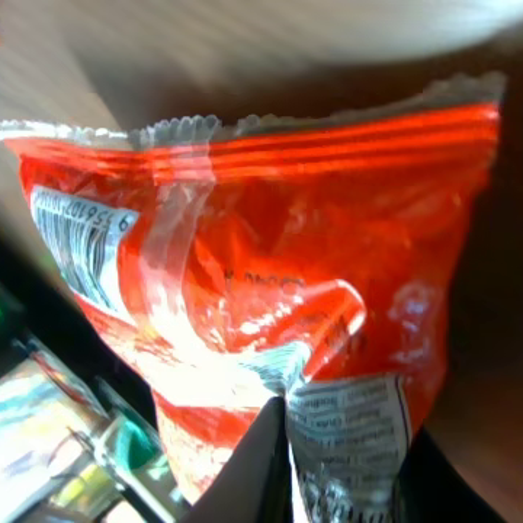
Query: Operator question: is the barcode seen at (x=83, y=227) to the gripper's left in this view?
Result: yes
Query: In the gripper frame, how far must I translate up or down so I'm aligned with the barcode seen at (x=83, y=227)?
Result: up: 32 mm
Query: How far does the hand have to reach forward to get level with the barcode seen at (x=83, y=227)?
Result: 30 mm
